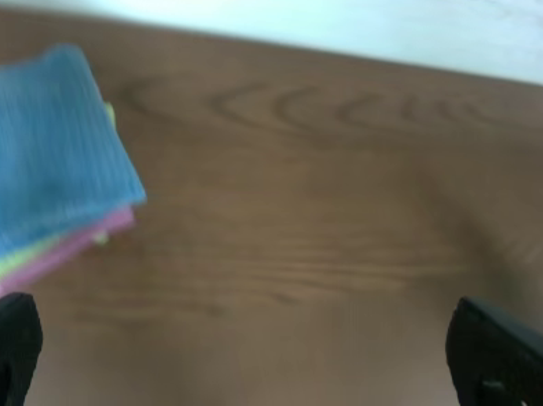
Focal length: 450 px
> sideways offset the blue cloth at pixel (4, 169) vs gripper
(a) right: 0.165 metres
(b) left: 0.165 metres
b
> The blue cloth: how far in front of the fingers, along the direction the hand points?
(a) 0.095 metres
(b) 0.207 metres
b
